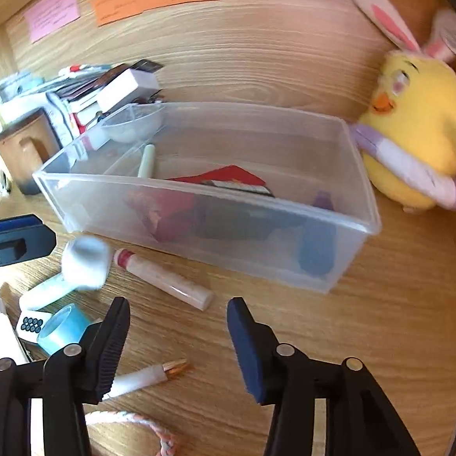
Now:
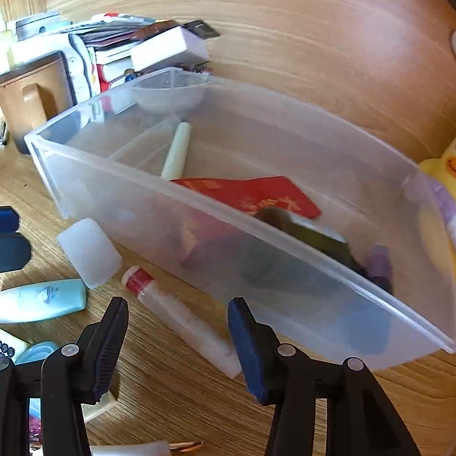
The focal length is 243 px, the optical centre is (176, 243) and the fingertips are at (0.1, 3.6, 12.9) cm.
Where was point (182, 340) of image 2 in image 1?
[165, 292]
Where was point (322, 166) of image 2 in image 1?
[264, 148]
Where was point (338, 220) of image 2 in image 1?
[284, 184]
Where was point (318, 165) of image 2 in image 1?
[261, 148]
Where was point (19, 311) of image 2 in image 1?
[44, 293]
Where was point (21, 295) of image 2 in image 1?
[45, 284]
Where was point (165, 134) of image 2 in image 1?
[136, 156]
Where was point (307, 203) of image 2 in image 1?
[254, 179]
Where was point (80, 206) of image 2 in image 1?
[80, 221]
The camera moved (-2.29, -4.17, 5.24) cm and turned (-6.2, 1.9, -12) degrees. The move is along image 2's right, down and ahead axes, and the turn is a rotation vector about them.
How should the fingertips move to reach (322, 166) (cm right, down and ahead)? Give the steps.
Same point in image 1: (264, 148)
Lens distortion: too large to triangulate
Depth by eye ≈ 18.3 cm
Right of the camera ≈ 13.2 cm
Down from the camera ≈ -7.0 cm
From the fingertips = (right, down, depth) - fingertips = (13.2, -7.0, 18.3) - (0.1, 3.6, 12.9) = (13.1, -10.6, 5.4) cm
Between the fingers? no
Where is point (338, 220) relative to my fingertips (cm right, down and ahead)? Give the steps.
Same point in image 1: (284, 184)
Lens distortion: too large to triangulate
Depth by eye ≈ 17.7 cm
Right of the camera ≈ 14.1 cm
Down from the camera ≈ -2.1 cm
From the fingertips = (right, down, depth) - fingertips = (14.1, -2.1, 17.7) - (0.1, 3.6, 12.9) = (14.0, -5.7, 4.8) cm
Between the fingers? no
